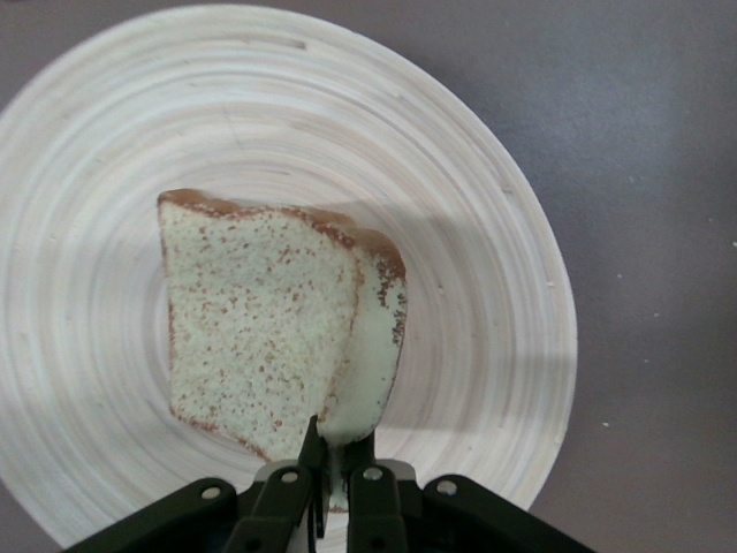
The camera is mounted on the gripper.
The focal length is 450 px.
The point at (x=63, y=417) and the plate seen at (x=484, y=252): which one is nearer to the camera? The plate seen at (x=484, y=252)
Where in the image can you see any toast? (x=259, y=322)
